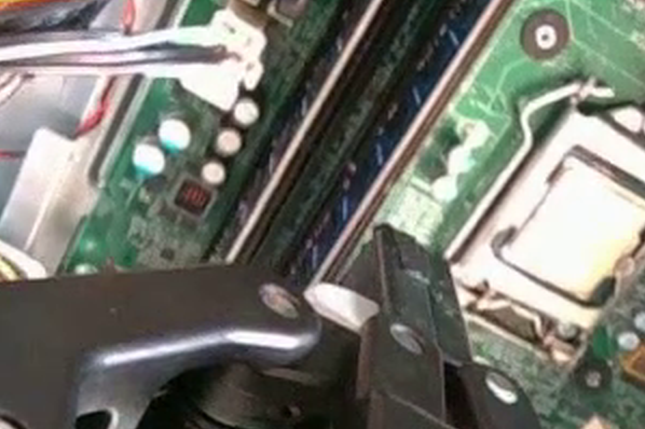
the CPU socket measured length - 7 cm
